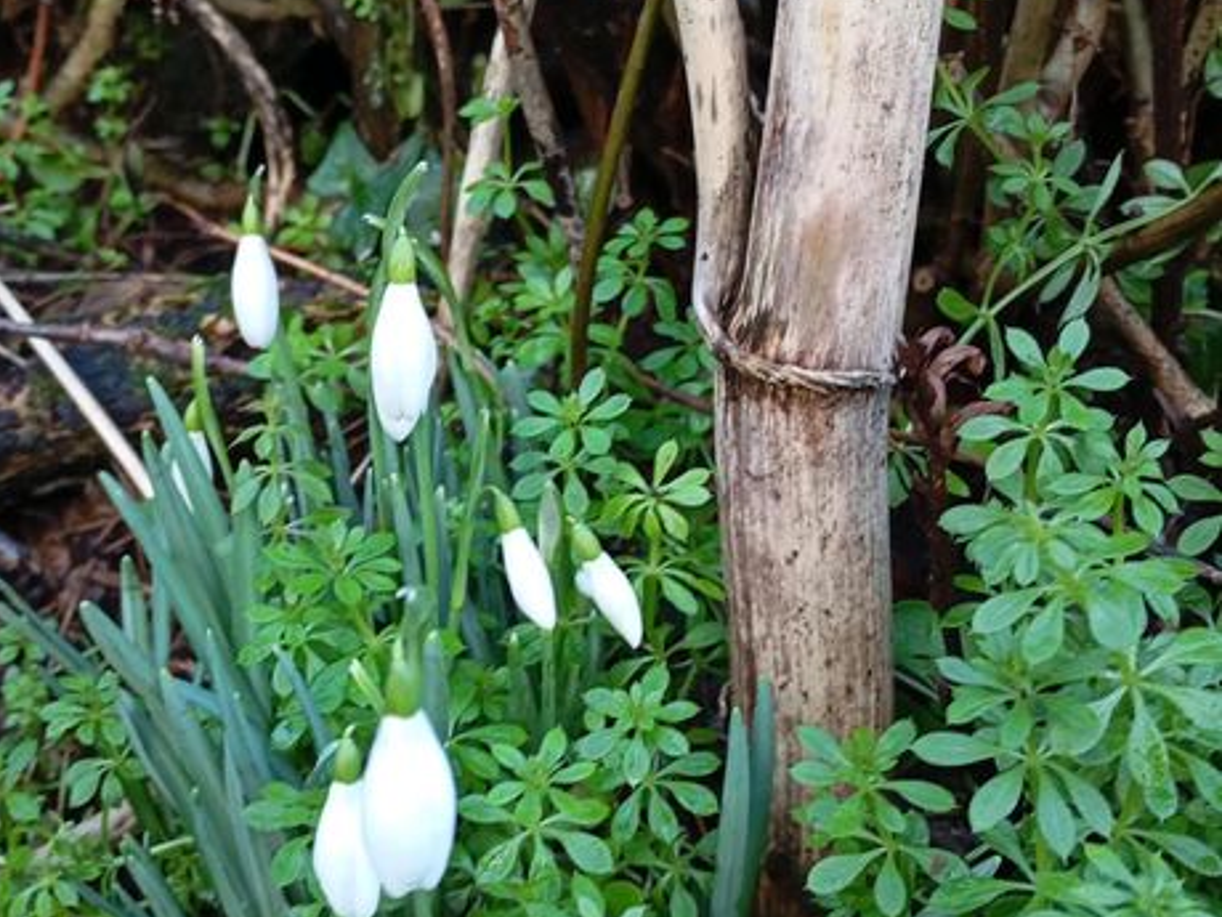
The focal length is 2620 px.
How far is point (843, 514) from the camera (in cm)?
36.8
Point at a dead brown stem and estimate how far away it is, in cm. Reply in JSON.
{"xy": [516, 19], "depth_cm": 44.3}
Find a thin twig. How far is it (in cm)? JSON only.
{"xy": [500, 70], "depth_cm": 46.6}
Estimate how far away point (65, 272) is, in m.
0.578
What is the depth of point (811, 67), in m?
0.353
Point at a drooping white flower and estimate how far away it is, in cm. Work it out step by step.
Pixel: (402, 349)
Edges: (399, 439), (402, 237)
Span in the image = √((402 - 399)² + (439 - 237)²) = 202 px
Real span ≈ 2.7 cm
Depth = focal length · real span / span in the image = 2620 · 2.7 / 202 = 35.0 cm
